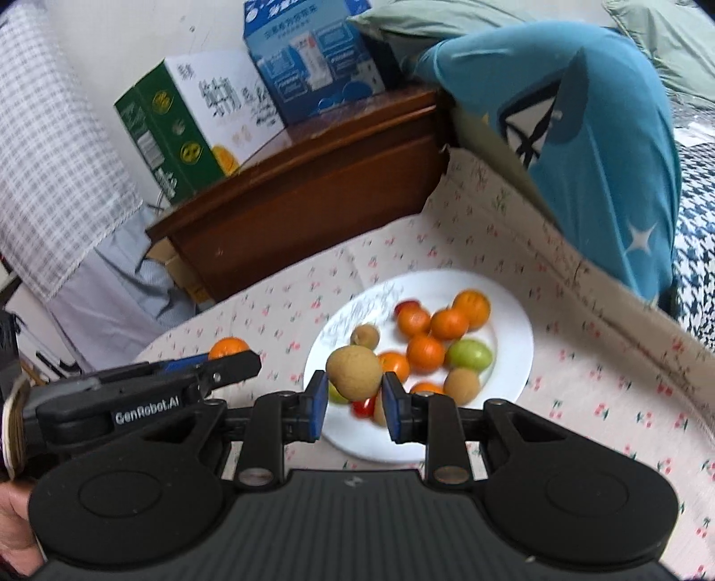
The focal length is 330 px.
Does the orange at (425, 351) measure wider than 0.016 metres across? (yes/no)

Yes.

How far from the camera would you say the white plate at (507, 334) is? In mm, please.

250

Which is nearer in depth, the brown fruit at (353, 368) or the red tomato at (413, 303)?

brown fruit

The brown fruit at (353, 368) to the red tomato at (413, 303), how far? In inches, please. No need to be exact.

7

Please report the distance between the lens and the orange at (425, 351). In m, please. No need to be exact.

0.25

